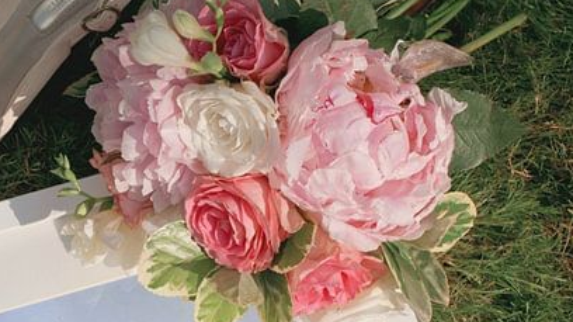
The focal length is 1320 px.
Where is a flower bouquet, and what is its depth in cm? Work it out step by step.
Pixel: (282, 149)
Edges: (59, 166), (514, 132)
Apparent size = √((514 − 59)² + (166 − 132)²) = 456 px
Actual size ≈ 24.5 cm
Depth = focal length × actual size / apparent size = 1320 × 24.5 / 456 = 70.9 cm
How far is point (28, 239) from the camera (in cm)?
81.8
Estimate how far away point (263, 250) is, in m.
0.71
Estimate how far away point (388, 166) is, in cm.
68.6
